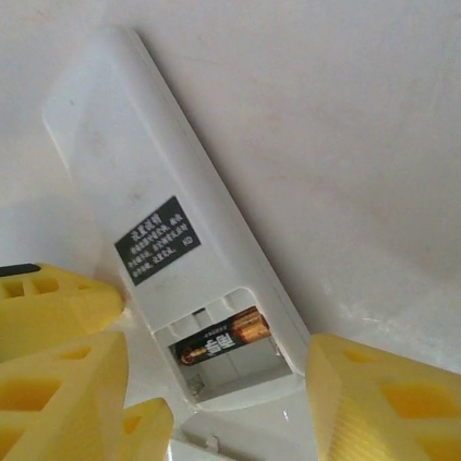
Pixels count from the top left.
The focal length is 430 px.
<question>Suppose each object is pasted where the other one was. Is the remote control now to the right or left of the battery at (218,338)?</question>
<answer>right</answer>
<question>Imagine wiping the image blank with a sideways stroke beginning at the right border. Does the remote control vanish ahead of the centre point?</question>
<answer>no</answer>
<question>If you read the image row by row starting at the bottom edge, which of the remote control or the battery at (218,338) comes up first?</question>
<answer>the battery</answer>
